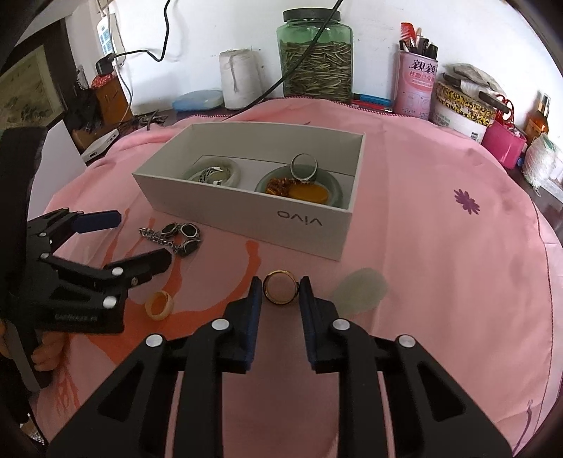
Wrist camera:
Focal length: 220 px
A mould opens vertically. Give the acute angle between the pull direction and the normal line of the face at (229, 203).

around 89 deg

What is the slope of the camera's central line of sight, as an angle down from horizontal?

around 52 deg

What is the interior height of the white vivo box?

around 0.04 m

